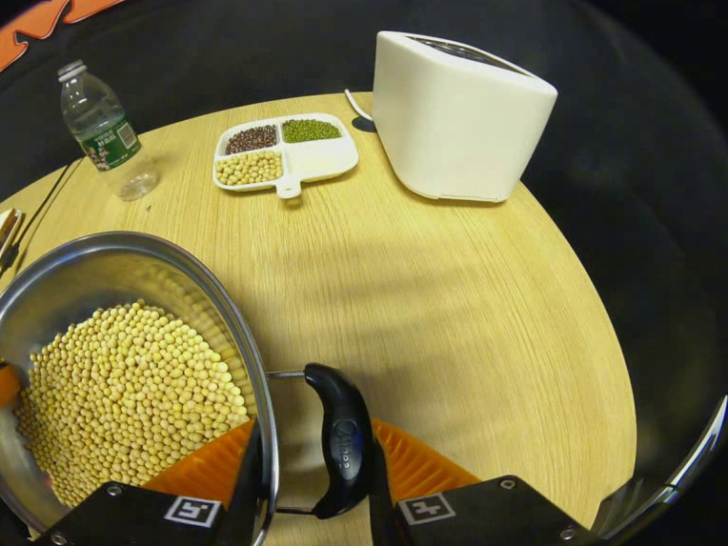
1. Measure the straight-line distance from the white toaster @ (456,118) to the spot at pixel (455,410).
About 0.247 m
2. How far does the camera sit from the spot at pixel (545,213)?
About 0.327 m
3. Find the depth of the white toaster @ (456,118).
About 0.222 m
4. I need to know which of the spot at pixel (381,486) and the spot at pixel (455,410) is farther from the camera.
The spot at pixel (455,410)
